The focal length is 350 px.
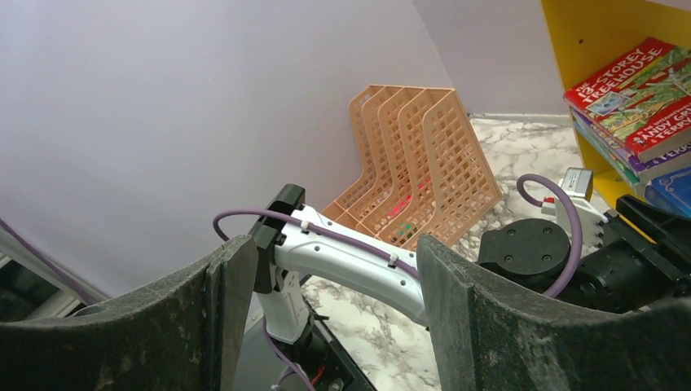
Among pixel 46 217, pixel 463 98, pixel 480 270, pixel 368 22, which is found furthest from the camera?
pixel 463 98

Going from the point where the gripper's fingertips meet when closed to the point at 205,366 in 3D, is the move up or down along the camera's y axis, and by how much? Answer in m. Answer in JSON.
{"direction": "down", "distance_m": 0.028}

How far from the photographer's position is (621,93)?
48.0 cm

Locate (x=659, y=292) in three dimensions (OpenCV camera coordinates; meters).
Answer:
(0.258, 0.078, 0.289)

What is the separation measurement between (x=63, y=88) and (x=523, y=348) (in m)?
0.835

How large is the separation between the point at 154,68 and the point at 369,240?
60.7cm

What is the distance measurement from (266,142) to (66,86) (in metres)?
0.387

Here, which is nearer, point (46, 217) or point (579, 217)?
point (579, 217)

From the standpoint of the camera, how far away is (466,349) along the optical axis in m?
0.088

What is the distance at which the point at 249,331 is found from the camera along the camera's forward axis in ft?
2.922

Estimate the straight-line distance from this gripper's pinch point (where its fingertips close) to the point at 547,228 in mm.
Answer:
212

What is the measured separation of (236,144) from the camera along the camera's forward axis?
813mm

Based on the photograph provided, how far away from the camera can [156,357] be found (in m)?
0.072

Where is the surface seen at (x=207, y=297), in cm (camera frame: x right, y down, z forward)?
(-3.9, 2.8, 9.7)

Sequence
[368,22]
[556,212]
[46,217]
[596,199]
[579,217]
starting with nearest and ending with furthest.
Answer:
[579,217], [556,212], [596,199], [46,217], [368,22]

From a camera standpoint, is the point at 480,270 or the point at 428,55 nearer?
the point at 480,270

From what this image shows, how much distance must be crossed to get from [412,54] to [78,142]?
32.19 inches

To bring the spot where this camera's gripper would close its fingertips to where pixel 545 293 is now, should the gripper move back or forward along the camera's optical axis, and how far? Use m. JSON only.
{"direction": "forward", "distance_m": 0.114}

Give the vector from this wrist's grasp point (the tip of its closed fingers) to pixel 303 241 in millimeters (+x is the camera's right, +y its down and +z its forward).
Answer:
(-40, 27, 219)

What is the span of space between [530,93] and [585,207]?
643 millimetres

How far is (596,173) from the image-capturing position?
2.120 ft

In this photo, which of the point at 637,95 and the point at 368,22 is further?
the point at 368,22

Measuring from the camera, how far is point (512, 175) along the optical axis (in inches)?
30.83

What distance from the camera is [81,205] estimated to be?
69.6 cm

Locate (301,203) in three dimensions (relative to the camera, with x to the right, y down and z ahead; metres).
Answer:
(-0.052, 0.006, 0.403)

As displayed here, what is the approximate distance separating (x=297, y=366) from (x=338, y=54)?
28.04 inches

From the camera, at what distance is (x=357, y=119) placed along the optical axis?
902 millimetres
